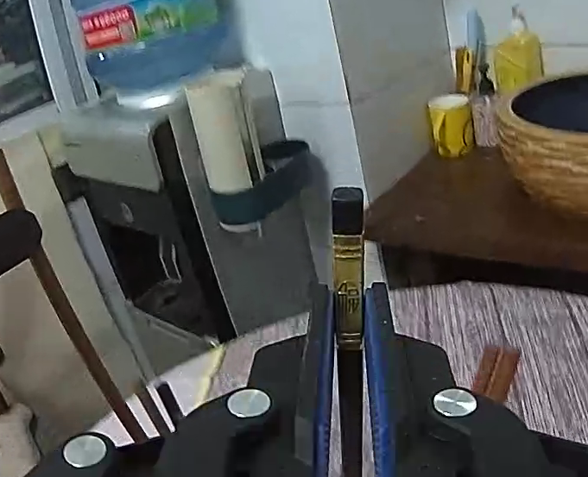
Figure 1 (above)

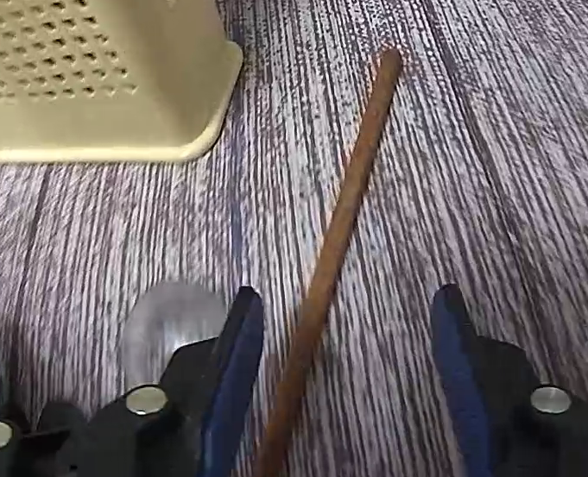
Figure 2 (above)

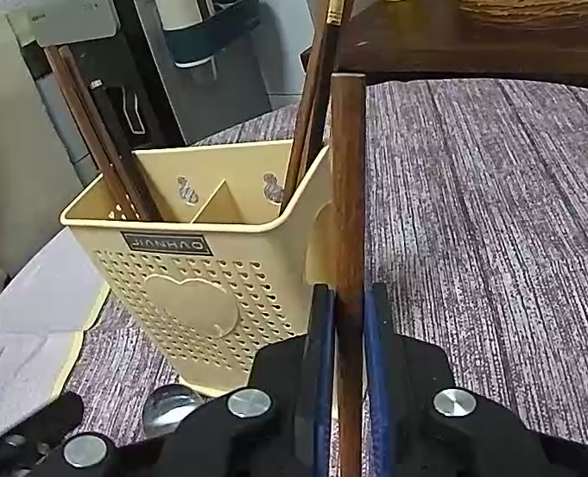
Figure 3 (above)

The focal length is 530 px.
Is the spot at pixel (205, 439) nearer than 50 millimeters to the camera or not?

no

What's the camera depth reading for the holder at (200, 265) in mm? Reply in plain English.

Maybe 249 millimeters.

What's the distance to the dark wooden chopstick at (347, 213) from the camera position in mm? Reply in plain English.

Close to 113 millimeters.

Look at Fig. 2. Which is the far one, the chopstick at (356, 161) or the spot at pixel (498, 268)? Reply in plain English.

The chopstick at (356, 161) is further.

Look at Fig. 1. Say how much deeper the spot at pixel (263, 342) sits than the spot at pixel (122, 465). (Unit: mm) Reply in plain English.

571 millimeters, approximately.

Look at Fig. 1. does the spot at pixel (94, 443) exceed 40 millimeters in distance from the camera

yes

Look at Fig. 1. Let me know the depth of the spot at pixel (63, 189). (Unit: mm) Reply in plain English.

About 999 millimeters from the camera.

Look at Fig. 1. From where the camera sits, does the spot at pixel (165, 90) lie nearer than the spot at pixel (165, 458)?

no

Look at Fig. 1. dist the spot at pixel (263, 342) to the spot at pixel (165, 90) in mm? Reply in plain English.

452 millimeters or so.

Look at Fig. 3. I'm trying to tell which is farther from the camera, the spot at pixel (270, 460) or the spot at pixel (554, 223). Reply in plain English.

That's the spot at pixel (554, 223).

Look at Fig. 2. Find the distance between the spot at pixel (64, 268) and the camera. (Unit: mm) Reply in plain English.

About 178 millimeters from the camera.

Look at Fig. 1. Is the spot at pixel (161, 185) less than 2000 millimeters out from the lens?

yes

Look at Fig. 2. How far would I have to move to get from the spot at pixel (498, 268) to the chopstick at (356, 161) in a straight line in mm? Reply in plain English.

It's about 57 millimeters.

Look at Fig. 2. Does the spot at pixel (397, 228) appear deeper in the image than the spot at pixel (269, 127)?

no

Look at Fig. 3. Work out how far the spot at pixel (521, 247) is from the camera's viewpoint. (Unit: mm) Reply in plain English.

Estimated at 369 millimeters.

